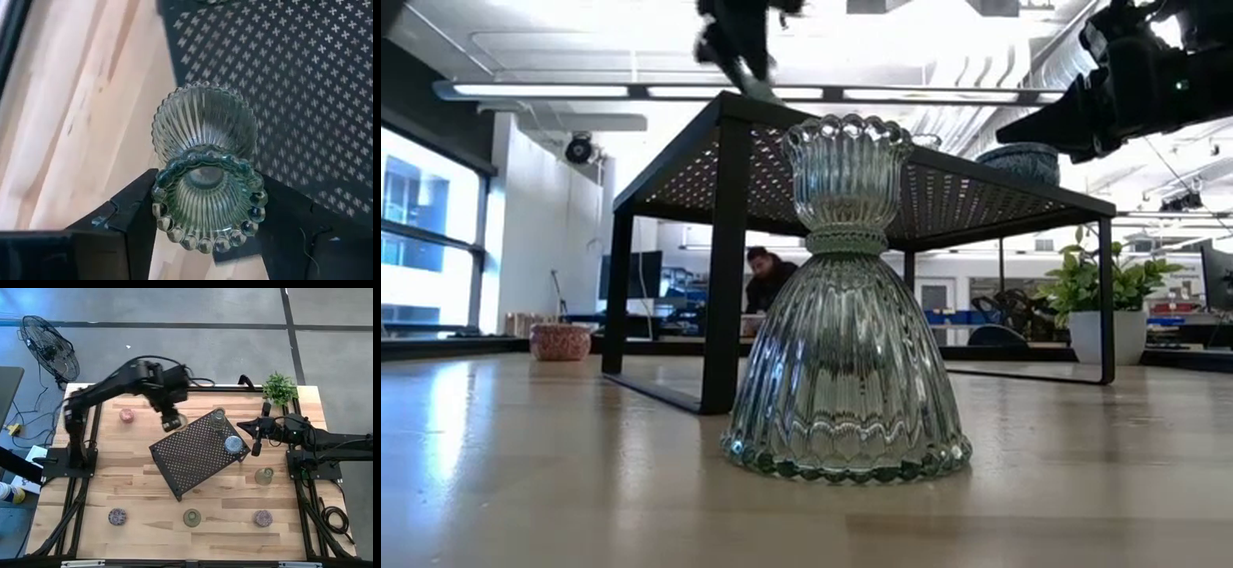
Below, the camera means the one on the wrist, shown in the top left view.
Need depth of the surface at (70, 89) from the camera. Give it in millimeters. 348 mm
Need depth of the surface at (91, 153) from the camera. Give it in millimeters. 357 mm
Need depth of the surface at (361, 134) from the camera. Give it in millimeters. 237 mm
Need depth of the surface at (99, 149) from the camera. Give it in millimeters. 357 mm
Need depth of the surface at (312, 187) from the camera. Give it in millimeters. 237 mm
Need depth of the surface at (367, 257) from the camera. Give it in millimeters. 45 mm
How far from the camera would you say the surface at (35, 80) is? Give it in millimeters. 343 mm
